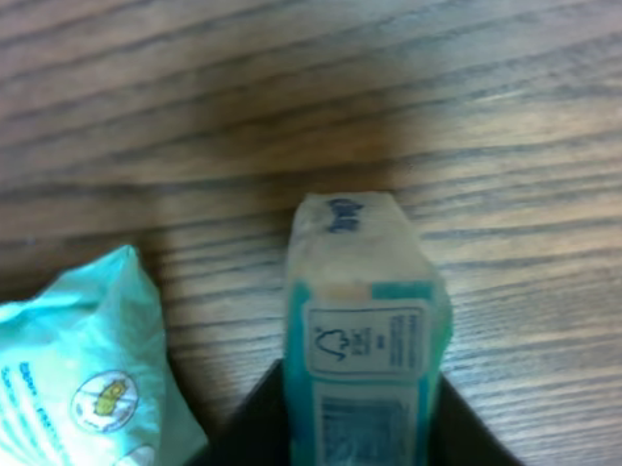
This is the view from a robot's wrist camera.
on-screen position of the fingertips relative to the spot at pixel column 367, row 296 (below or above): below
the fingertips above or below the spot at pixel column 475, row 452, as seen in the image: above
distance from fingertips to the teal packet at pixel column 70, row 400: 6.2cm
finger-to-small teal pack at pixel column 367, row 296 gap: 4.0cm
